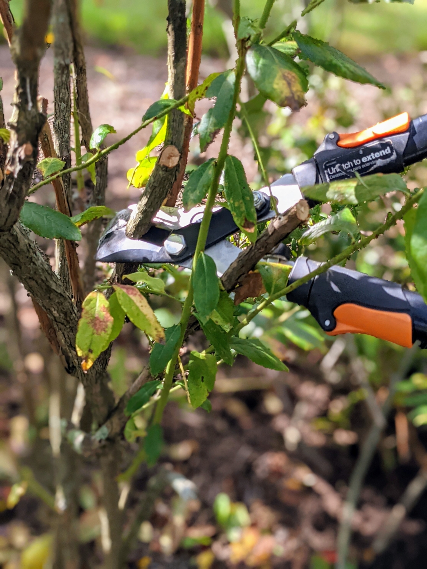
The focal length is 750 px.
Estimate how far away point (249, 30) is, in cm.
50.5
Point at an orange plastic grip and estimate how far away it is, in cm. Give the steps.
Location: (374, 323)
Endpoints: (334, 315), (411, 331)
Size in the image = sqrt((411 - 334)**2 + (331 - 315)**2) = 79 px
Actual size ~ 7.6 cm
Depth = focal length * actual size / size in the image = 750 * 7.6 / 79 = 72.2 cm
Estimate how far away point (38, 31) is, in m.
0.480
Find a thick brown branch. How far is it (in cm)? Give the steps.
Location: (65, 211)
Endpoints: (45, 124), (80, 305)
Size in the image = sqrt((80 - 45)**2 + (305 - 124)**2) = 184 px
Actual size ~ 17.6 cm
Depth = focal length * actual size / size in the image = 750 * 17.6 / 184 = 71.7 cm
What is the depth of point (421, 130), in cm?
73.5
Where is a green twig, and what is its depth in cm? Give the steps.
Location: (204, 225)
Endpoints: (159, 421), (238, 3)
Size in the image = sqrt((238 - 159)**2 + (421 - 3)**2) = 425 px
Actual size ~ 33.2 cm
Depth = focal length * actual size / size in the image = 750 * 33.2 / 425 = 58.6 cm
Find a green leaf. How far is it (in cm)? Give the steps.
Location: (356, 189)
Endpoints: (304, 195), (404, 183)
Size in the image = sqrt((404 - 304)**2 + (195 - 183)**2) = 101 px
Actual size ~ 7.2 cm
Depth = focal length * actual size / size in the image = 750 * 7.2 / 101 = 53.5 cm
